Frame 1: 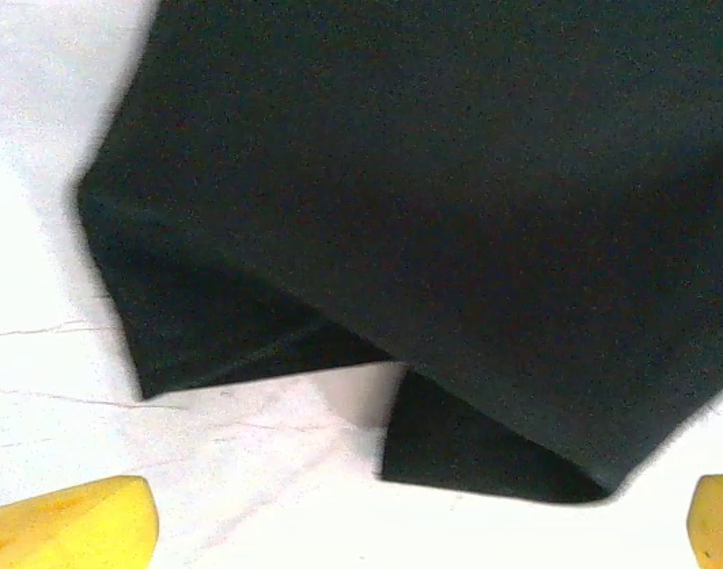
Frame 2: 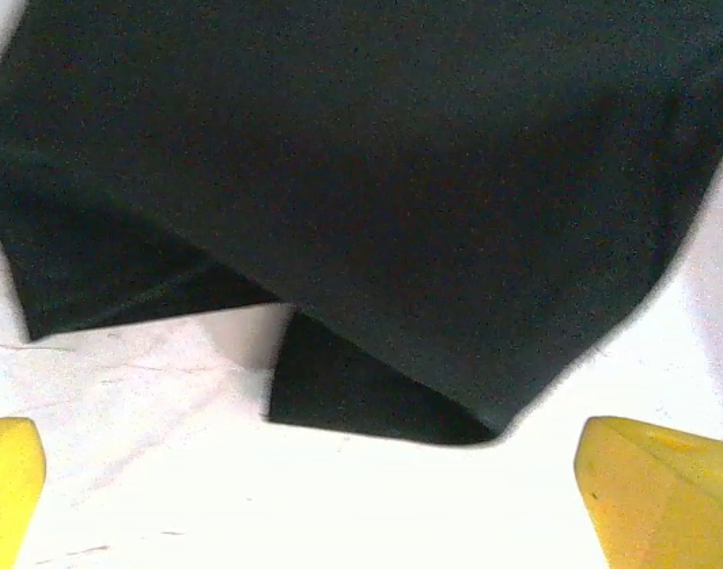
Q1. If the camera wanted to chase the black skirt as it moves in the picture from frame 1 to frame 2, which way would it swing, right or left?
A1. left

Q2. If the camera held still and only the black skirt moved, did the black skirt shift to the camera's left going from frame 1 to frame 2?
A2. yes

